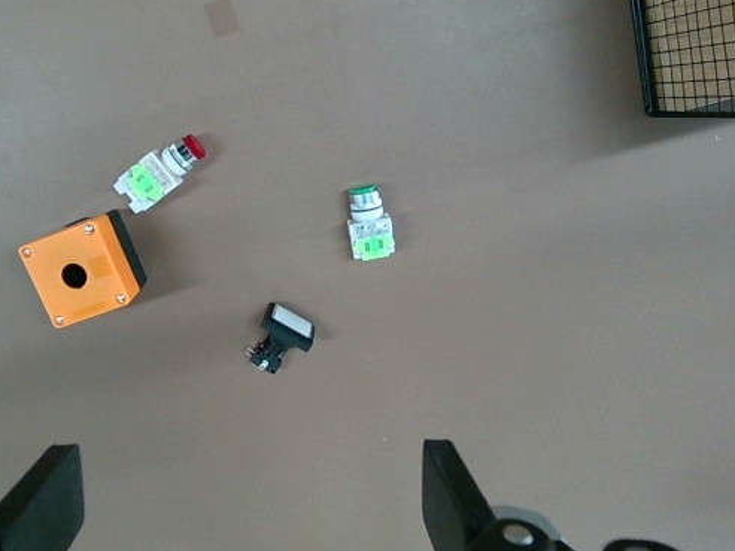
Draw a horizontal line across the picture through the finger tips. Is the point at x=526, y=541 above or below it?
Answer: below
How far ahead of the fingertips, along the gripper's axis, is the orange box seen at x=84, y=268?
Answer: approx. 320 millimeters
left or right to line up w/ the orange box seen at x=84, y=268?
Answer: left
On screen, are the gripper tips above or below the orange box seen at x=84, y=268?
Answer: below
